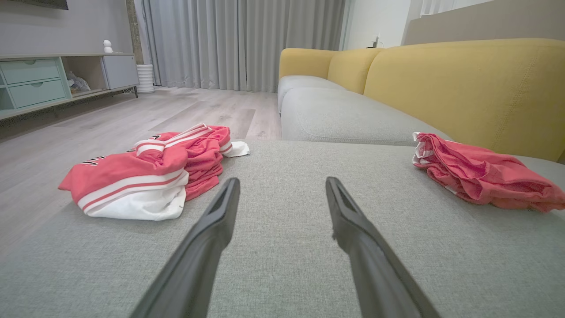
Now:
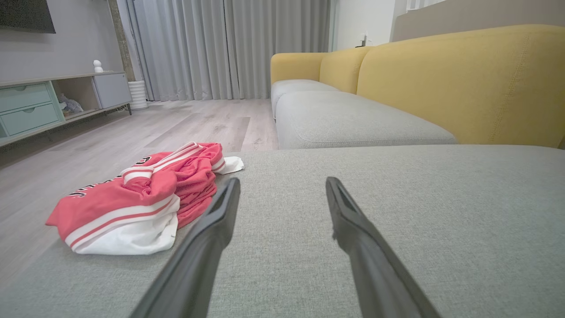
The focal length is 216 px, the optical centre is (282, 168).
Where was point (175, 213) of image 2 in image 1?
[184, 186]
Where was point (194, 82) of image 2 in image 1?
[202, 70]
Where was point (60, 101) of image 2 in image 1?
[68, 78]
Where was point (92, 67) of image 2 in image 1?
[102, 47]
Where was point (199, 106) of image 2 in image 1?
[205, 95]
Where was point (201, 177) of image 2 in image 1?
[210, 156]
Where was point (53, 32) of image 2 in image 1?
[65, 8]
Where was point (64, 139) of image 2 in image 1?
[69, 117]
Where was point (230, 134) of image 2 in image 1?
[235, 125]
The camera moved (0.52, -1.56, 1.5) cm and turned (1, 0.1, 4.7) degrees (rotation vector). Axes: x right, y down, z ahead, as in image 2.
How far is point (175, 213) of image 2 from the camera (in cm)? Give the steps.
Match in image 1: (184, 186)
Lens distortion: small
Without the rotation = (184, 186) rotated by (-1, -0.1, -4.7) degrees = (185, 198)
Parallax in y = 198 - 213 = -15 px
Pixels from centre = 198 - 168 = 30 px
Depth = (focal length * move down - pixels from centre * move ahead) / parallax = (216 * (-1.56) - 30 * 1.5) / (-15) = (-336.96 - 45) / (-15) = -381.96 / (-15) = 25.5 cm
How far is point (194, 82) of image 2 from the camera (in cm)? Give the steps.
Match in image 1: (202, 70)
Lens distortion: small
Without the rotation = (202, 70) rotated by (-1, -0.1, -4.7) degrees = (195, 81)
Parallax in x = 195 - 194 = 1 px, too small to triangulate
Depth by eye: about 360.1 cm
